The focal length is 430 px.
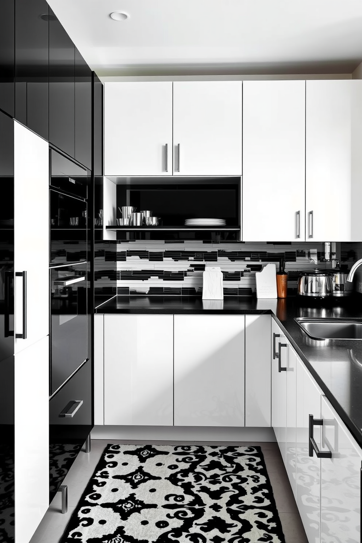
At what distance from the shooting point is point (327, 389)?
1.27 m

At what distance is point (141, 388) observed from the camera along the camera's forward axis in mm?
2822

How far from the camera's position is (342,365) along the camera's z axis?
4.93ft

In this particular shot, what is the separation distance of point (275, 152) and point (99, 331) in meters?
1.69

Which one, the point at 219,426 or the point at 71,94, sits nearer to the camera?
the point at 71,94

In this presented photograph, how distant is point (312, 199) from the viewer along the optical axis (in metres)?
2.97

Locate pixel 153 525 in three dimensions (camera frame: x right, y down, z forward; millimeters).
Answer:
(-127, 1188, 2031)

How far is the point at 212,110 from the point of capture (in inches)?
116

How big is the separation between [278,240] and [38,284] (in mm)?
1751

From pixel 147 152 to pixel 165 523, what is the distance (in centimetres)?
221

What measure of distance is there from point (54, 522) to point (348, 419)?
163cm

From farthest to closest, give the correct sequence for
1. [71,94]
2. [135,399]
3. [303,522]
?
[135,399] > [71,94] > [303,522]

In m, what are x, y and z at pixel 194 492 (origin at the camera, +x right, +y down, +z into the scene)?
(0.07, 1.16, 2.29)

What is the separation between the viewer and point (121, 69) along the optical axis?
3.21 meters

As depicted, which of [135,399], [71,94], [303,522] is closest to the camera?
[303,522]

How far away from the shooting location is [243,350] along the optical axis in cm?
279

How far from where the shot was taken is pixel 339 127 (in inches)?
116

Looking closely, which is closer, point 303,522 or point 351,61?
point 303,522

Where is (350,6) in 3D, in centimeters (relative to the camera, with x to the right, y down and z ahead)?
(91, -142, 232)

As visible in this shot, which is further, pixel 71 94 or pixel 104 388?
pixel 104 388

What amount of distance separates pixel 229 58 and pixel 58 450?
8.76 ft

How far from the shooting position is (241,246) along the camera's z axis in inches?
134

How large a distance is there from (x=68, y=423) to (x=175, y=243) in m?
1.64
